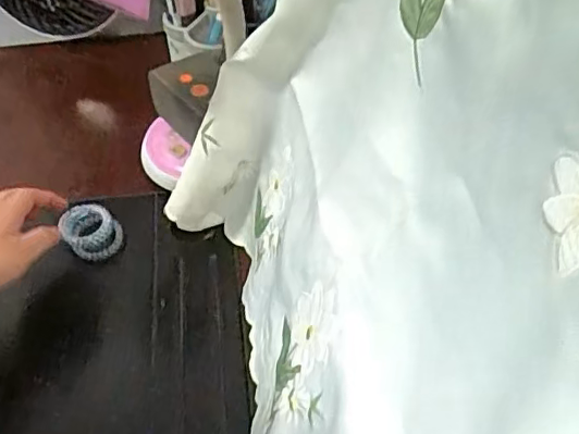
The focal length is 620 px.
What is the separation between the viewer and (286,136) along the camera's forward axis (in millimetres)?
586

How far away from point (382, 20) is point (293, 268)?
189 millimetres

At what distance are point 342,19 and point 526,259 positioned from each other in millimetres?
299

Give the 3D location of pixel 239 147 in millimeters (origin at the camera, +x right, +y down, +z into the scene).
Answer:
(-47, -64, 583)

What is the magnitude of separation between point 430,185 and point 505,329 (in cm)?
10.5

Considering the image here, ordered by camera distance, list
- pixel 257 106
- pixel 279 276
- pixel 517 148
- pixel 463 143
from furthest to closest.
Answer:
pixel 257 106, pixel 279 276, pixel 463 143, pixel 517 148

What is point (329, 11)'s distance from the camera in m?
0.495

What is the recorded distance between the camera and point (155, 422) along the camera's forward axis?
22.68 inches

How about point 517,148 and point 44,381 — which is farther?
point 44,381

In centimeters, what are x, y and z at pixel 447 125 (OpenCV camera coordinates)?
(9.1, -5.2, 36.6)

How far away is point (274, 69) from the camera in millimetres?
549

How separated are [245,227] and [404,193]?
24.7cm

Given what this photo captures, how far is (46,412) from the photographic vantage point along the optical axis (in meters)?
0.563

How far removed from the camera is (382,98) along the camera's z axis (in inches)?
16.97

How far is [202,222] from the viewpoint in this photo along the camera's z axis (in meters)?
0.626

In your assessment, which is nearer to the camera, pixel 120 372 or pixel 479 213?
pixel 479 213

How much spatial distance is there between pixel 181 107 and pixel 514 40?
0.414 m

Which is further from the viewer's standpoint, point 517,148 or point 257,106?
point 257,106

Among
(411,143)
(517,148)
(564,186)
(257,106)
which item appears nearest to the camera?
(564,186)

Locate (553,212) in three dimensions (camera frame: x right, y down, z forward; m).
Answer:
(0.113, -0.001, 0.271)

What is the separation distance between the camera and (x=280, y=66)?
54.6cm

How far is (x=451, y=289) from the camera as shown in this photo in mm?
329

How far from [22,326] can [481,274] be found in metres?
0.461
